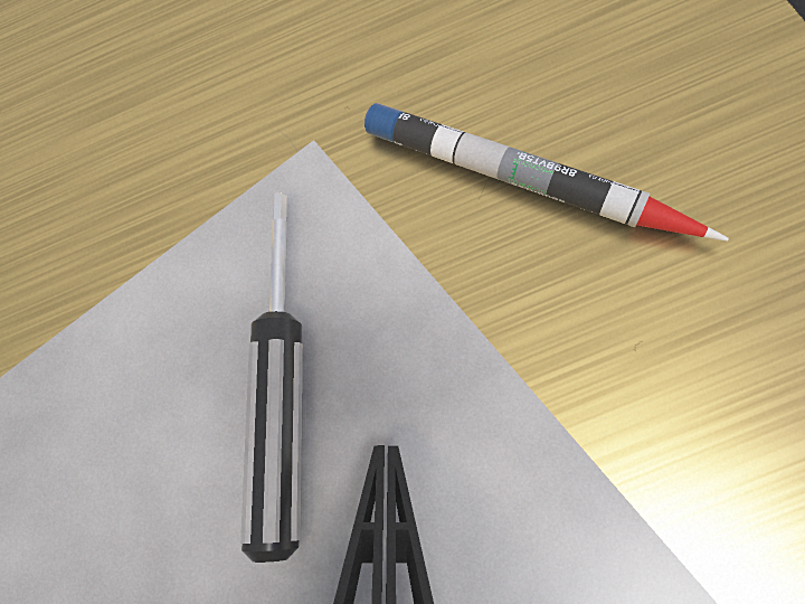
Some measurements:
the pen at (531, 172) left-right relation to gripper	right
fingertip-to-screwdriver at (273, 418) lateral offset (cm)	left 3.2
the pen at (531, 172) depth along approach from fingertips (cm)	6.0
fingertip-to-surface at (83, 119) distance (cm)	18.8
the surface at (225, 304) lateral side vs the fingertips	left
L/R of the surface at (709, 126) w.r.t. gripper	right
